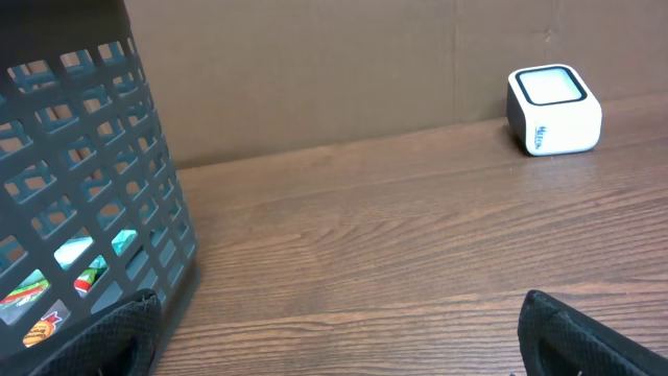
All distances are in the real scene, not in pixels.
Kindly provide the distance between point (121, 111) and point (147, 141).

roughly 1.9 in

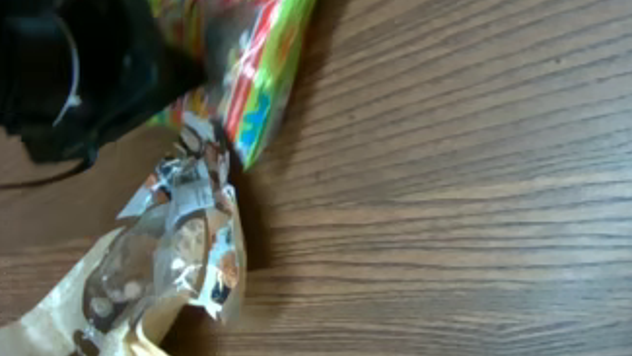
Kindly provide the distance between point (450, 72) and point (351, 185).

roughly 3.5 in

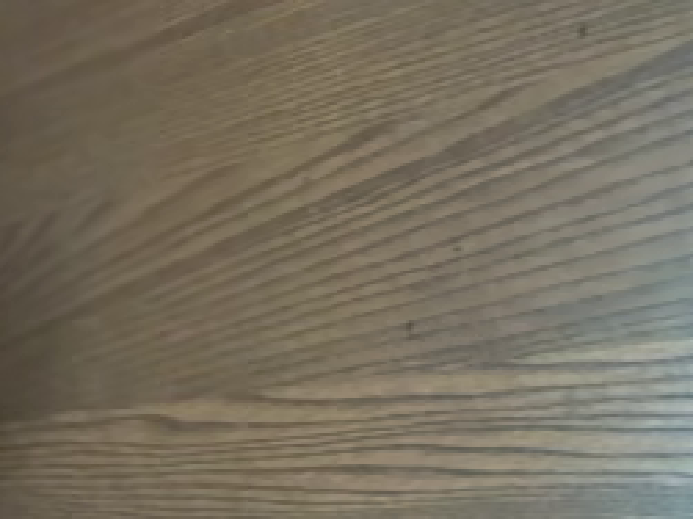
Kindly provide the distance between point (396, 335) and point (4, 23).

roughly 15.0 in

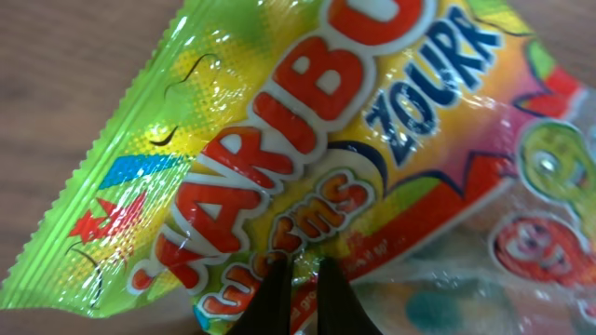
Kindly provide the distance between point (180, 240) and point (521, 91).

roughly 4.2 in

